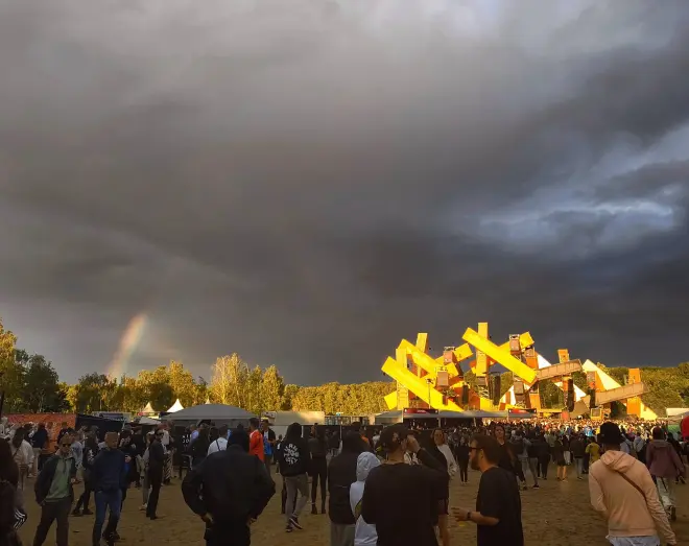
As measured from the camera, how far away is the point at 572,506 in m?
13.6

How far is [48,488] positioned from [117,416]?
130ft

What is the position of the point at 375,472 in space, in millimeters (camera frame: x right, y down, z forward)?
(214, 1383, 3877)

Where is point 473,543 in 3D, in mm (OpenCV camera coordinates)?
(2211, 4637, 9586)

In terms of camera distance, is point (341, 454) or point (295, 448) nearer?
point (341, 454)

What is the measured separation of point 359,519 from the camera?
492 centimetres

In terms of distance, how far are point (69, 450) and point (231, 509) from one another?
192 inches

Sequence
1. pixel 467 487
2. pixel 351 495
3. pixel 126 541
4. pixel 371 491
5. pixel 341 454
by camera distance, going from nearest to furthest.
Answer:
pixel 371 491 → pixel 351 495 → pixel 341 454 → pixel 126 541 → pixel 467 487

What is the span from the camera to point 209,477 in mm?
4785

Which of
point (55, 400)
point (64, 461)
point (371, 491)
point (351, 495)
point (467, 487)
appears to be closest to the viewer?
point (371, 491)

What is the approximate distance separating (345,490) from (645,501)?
2875 mm

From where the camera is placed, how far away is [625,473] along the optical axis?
4324 mm

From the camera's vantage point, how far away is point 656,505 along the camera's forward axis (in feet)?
13.8

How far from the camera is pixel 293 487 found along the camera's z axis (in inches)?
406

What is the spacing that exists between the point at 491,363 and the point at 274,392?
3279 centimetres

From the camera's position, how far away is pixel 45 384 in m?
66.4

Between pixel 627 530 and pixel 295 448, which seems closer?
pixel 627 530

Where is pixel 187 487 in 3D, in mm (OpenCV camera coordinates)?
(-1333, 1816, 4742)

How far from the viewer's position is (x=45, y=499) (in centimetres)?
724

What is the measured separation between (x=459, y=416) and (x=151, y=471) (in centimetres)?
2675

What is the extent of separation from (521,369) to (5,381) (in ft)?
166

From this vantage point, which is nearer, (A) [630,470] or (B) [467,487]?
(A) [630,470]

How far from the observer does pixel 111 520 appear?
8.55m
